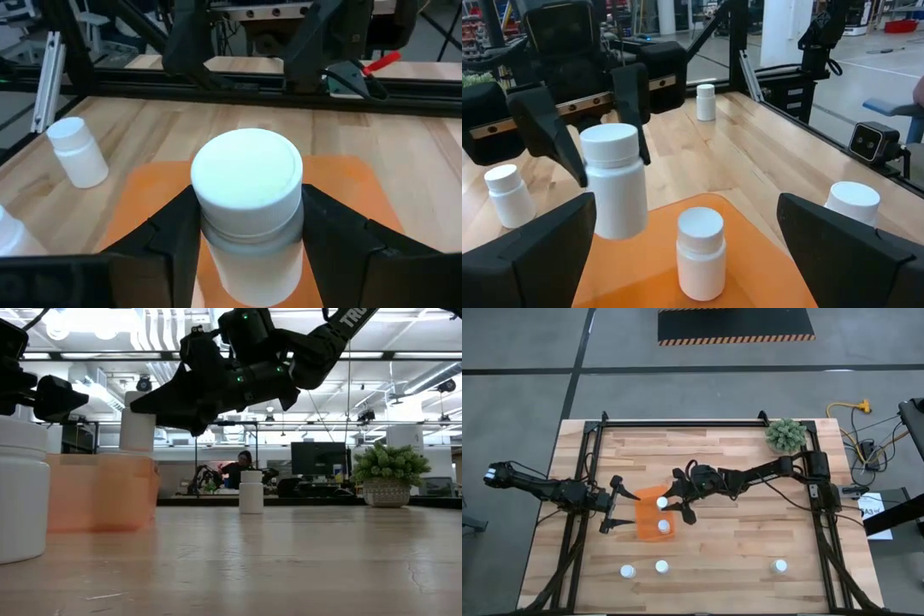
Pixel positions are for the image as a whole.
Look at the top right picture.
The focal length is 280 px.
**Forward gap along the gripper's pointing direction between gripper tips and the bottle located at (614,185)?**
4.9 centimeters.

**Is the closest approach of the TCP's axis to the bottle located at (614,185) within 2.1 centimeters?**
Nope.

